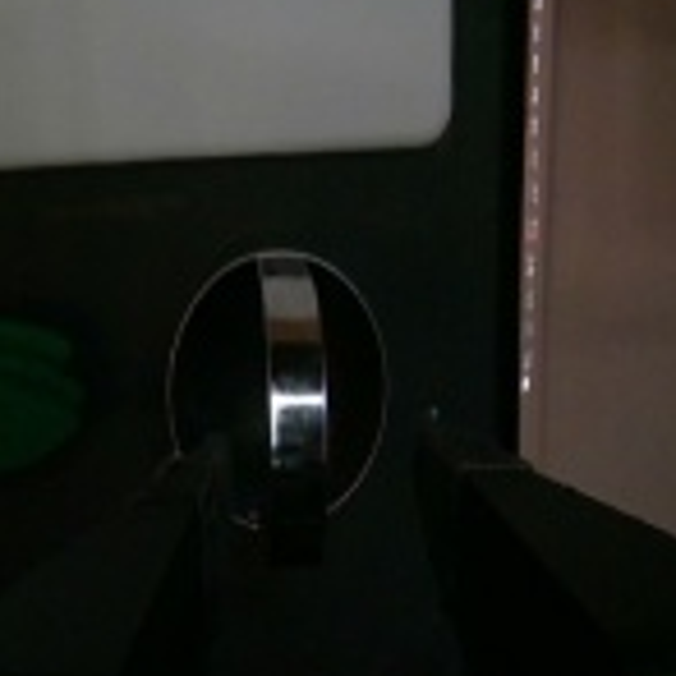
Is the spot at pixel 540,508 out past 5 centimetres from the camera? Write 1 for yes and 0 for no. 1
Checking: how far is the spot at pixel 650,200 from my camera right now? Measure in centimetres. Roughly 22.6 centimetres
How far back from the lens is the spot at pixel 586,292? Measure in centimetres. Roughly 22.6 centimetres
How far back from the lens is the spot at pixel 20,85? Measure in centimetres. Roughly 18.4 centimetres
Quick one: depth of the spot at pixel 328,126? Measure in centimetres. Roughly 20.4 centimetres
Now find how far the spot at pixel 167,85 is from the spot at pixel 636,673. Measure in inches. Roughly 6.3 inches
